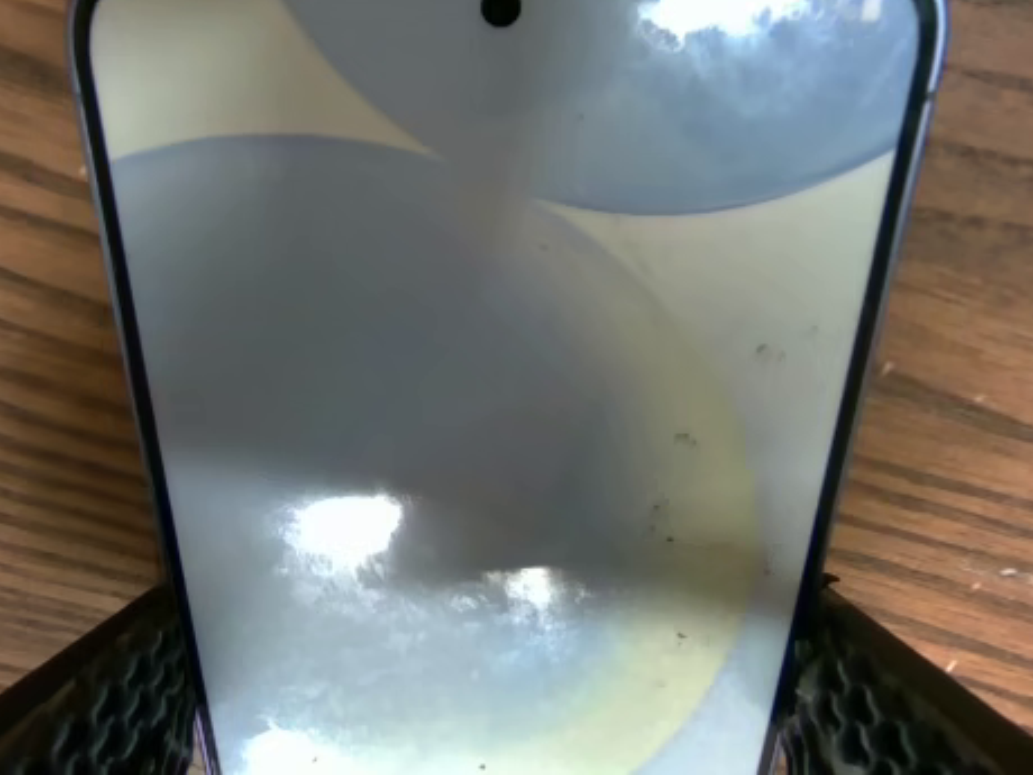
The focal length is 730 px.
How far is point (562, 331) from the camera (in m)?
0.070
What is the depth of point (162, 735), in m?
0.092
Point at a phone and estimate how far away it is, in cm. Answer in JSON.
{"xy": [506, 194], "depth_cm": 6.5}
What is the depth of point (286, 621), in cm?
8.8
